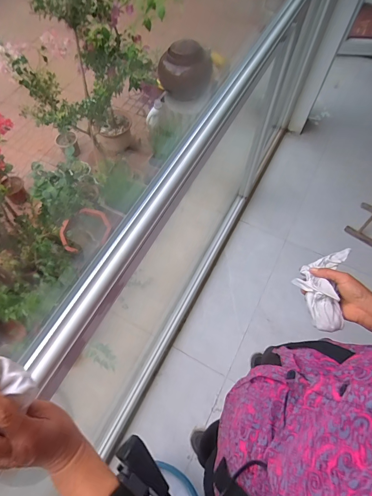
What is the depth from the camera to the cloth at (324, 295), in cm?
56.0
